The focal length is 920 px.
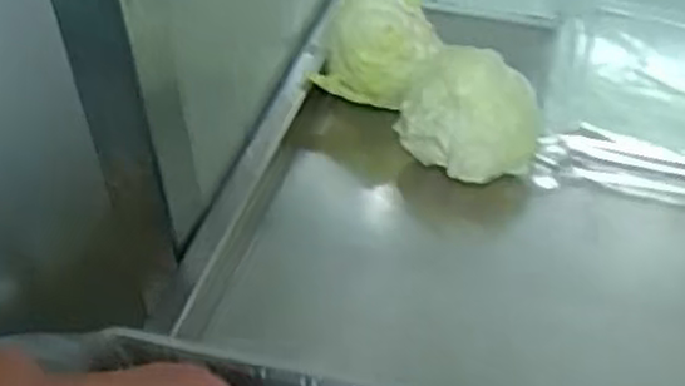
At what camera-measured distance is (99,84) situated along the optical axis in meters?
0.56

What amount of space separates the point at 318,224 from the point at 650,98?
0.64 m

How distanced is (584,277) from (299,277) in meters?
0.41

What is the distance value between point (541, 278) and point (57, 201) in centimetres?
74.6

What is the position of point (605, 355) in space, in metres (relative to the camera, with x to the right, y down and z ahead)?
(0.358, 0.220, 1.240)

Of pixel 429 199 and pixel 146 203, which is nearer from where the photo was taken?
pixel 146 203

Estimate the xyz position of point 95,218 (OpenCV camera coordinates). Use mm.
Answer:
(-172, 18, 659)

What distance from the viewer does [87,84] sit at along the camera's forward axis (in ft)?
1.85

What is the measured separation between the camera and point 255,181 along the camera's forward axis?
717 millimetres

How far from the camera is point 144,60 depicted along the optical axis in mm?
546

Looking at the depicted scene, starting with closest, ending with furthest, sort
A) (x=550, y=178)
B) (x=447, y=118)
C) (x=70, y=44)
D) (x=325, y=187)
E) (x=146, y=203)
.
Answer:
(x=70, y=44) → (x=146, y=203) → (x=447, y=118) → (x=550, y=178) → (x=325, y=187)

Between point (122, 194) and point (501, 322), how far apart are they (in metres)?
0.77

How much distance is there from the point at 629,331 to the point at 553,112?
0.56 m

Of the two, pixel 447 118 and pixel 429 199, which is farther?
pixel 429 199

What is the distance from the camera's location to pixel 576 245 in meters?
1.18

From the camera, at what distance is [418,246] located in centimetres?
127.1

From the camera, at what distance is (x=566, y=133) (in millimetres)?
742

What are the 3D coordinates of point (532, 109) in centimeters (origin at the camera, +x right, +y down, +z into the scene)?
(14.6, -6.4, 69.8)

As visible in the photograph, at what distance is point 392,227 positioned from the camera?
4.172 ft

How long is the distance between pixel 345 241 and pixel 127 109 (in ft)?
2.54

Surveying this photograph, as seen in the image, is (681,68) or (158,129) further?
(681,68)

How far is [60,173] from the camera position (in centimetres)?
62.3

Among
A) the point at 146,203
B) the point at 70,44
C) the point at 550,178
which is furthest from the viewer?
the point at 550,178
